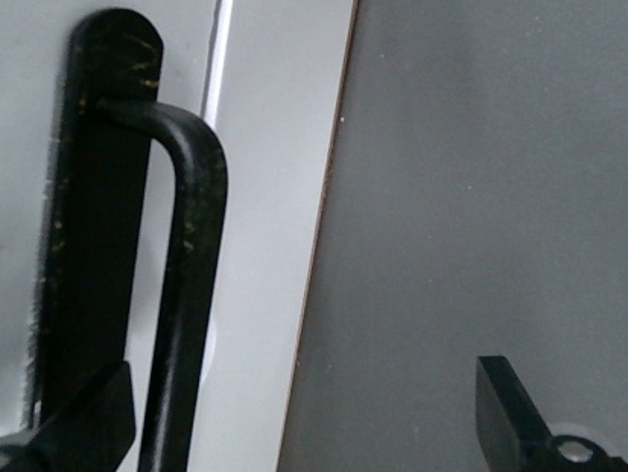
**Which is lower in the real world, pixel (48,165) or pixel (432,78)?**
pixel (432,78)

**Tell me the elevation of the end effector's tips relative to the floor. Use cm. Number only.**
12.8

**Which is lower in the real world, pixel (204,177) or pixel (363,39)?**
pixel (363,39)

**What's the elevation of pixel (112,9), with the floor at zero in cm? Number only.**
16.2

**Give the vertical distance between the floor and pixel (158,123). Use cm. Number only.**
16.2

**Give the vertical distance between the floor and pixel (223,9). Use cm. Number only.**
11.7

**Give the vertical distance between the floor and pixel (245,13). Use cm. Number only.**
10.4

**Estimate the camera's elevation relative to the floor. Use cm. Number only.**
27.5

